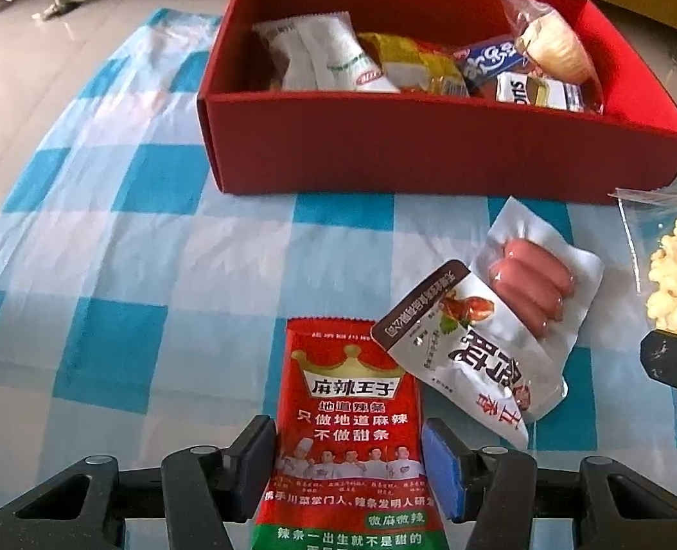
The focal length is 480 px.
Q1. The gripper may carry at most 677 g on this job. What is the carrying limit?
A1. 677 g

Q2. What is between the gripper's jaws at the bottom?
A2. A red snack packet

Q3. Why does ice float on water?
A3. Ice floats because it is less dense than liquid water.

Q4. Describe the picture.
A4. A gripper is positioned around a red snack packet on a blue-and-white checked cloth, with other packaged snacks nearby and a red box of snacks behind.

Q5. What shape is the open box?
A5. Rectangular

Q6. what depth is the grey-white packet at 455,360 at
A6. 20.2 centimeters

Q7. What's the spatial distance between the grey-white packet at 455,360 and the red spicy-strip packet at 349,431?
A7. 7.4 centimeters

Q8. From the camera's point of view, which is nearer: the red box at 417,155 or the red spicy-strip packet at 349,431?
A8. the red spicy-strip packet

